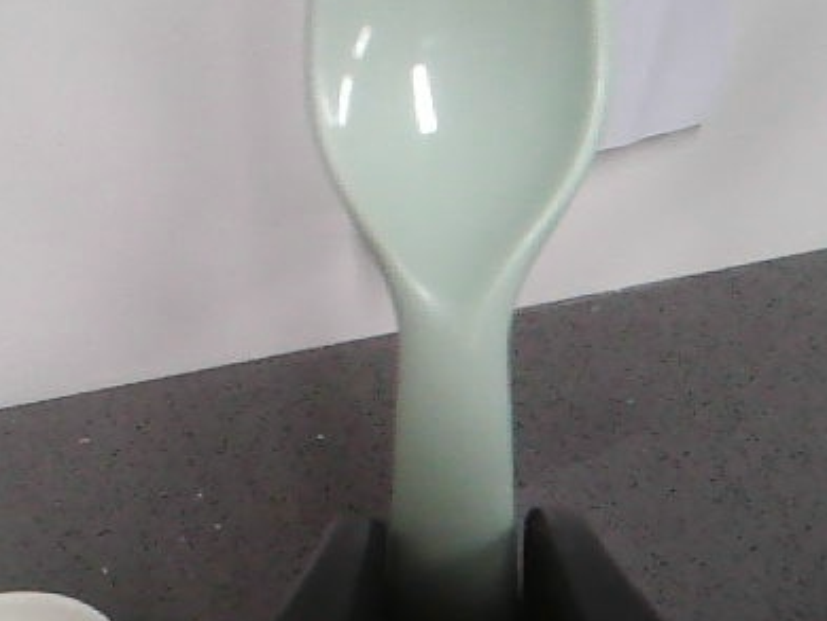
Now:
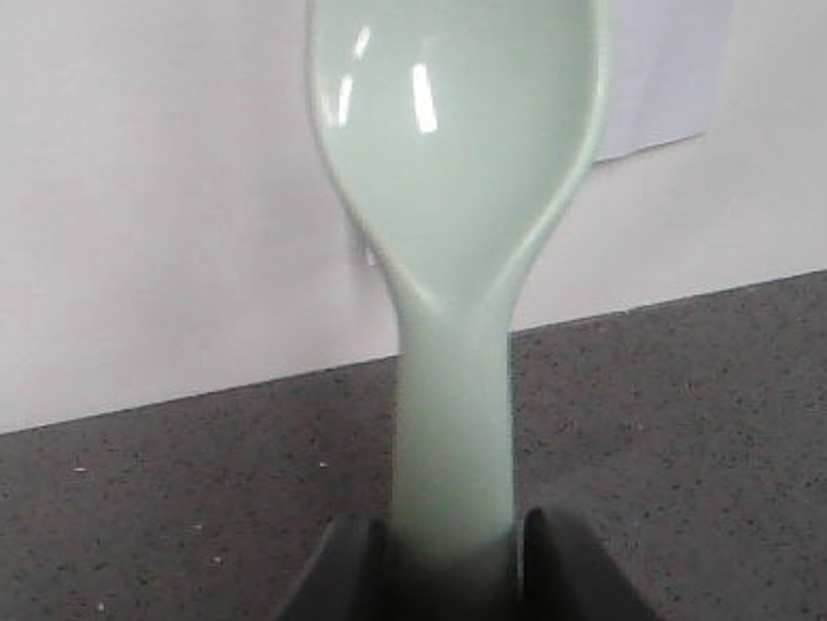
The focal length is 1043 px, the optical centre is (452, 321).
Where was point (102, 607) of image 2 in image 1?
[106, 570]
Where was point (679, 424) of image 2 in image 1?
[668, 399]
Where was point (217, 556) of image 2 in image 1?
[217, 523]
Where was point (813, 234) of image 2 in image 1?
[800, 215]
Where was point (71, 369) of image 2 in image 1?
[75, 344]
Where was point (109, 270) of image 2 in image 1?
[112, 246]
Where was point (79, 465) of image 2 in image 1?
[83, 437]
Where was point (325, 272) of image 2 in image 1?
[323, 250]
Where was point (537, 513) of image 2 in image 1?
on the gripper
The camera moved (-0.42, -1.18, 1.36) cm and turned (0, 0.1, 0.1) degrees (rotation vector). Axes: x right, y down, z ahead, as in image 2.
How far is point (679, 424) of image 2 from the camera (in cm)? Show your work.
In image 1: (668, 399)
Lens distortion: small
Corrected for the turn = (668, 399) rotated by (0, -0.1, -0.1) degrees = (666, 399)
Disparity in y = 399 - 424 = -25 px
Pixels from centre = 399 - 321 = 78 px
Depth = (focal length × move down - pixels from centre × move ahead) / disparity = (1043 × (-1.18) - 78 × 1.36) / (-25) = (-1230.74 - 106.08) / (-25) = -1336.82 / (-25) = 53.5 cm
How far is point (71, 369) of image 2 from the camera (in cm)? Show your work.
In image 1: (75, 344)
Lens distortion: small
Corrected for the turn = (75, 344) rotated by (0, -0.1, -0.1) degrees = (73, 345)
Disparity in y = 345 - 369 = -24 px
Pixels from centre = 345 - 321 = 24 px
Depth = (focal length × move down - pixels from centre × move ahead) / disparity = (1043 × (-1.18) - 24 × 1.36) / (-24) = (-1230.74 - 32.64) / (-24) = -1263.38 / (-24) = 52.6 cm
